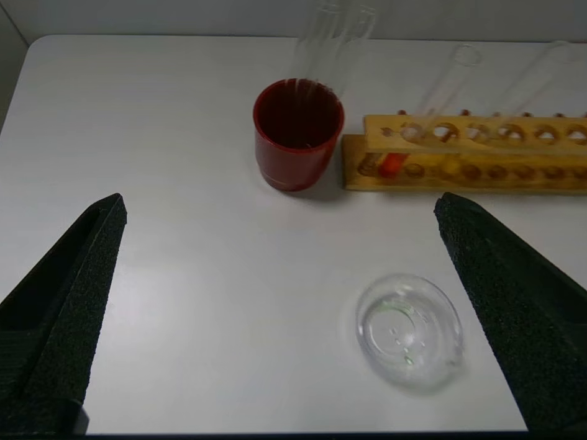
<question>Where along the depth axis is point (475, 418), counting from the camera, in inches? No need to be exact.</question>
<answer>about 14in</answer>
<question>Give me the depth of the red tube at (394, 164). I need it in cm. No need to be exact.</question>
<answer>about 41cm</answer>
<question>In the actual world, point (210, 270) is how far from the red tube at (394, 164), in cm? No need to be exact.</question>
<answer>about 21cm</answer>
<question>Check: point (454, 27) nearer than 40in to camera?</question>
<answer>yes</answer>
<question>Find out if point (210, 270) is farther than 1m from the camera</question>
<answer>no</answer>
